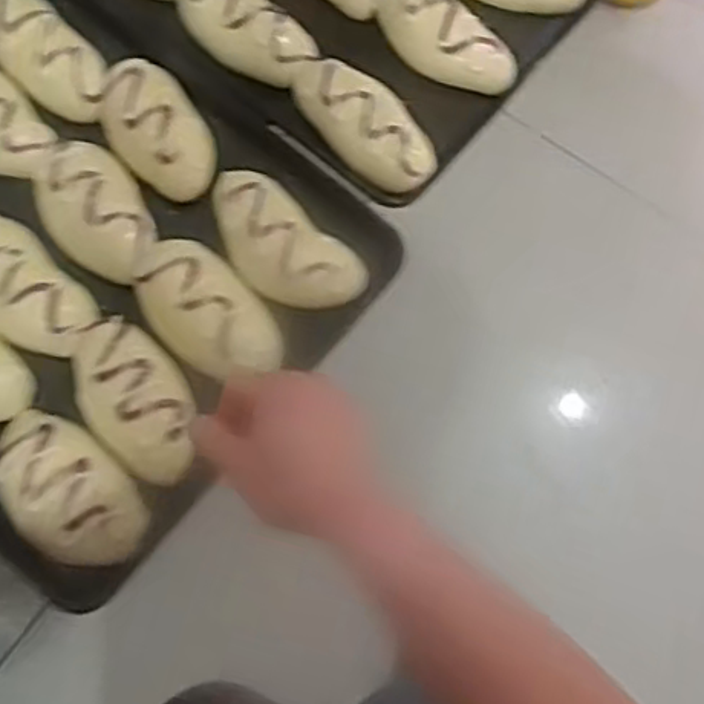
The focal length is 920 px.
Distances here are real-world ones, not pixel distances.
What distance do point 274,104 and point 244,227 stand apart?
0.439 feet

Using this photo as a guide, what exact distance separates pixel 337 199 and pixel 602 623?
1.195m

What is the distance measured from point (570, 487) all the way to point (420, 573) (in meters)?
1.345

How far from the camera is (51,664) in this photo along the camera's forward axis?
4.919 feet

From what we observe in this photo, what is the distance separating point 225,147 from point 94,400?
251 mm

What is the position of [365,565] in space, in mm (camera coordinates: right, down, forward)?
(6, 115, 509)

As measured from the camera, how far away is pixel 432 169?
78.2 cm

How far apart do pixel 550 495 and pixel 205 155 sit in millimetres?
1230

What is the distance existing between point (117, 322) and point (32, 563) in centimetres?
19.5

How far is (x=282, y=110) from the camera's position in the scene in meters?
0.804

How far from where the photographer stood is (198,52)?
81.0 centimetres

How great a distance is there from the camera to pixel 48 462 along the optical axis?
0.682m

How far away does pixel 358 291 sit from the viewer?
2.512 ft

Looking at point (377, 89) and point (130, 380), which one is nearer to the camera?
point (130, 380)

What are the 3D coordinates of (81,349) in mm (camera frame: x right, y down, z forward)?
(-221, -3, 732)

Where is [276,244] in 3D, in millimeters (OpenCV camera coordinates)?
(-63, -89, 738)

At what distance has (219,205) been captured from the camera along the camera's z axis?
0.763 meters

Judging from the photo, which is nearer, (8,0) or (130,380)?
(130,380)

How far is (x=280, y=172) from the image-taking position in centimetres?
79.1

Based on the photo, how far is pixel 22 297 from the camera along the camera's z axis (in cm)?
72.0
